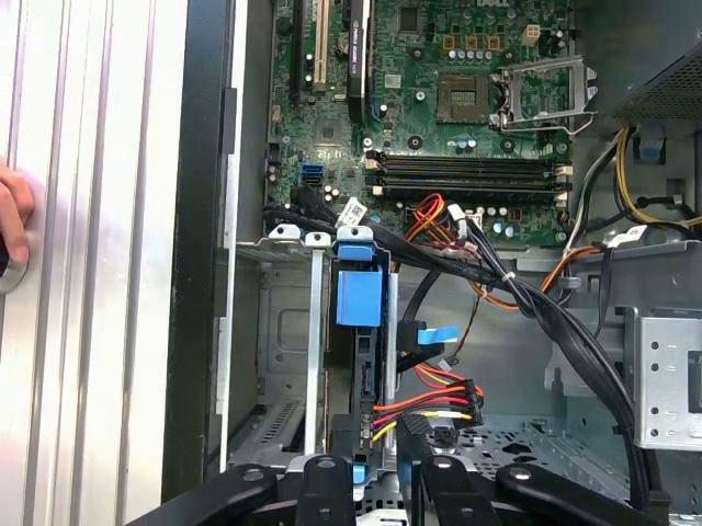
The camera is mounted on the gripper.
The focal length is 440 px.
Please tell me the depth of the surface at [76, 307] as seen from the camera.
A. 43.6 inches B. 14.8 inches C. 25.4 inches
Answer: B
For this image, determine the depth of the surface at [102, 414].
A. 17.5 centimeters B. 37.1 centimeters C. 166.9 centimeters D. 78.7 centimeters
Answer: B
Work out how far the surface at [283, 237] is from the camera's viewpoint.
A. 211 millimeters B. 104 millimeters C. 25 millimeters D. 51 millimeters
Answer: A
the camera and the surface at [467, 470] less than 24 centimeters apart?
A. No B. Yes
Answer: B
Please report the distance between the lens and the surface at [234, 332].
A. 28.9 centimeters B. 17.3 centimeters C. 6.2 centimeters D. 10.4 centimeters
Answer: A
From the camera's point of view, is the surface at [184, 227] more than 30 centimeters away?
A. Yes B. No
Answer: B
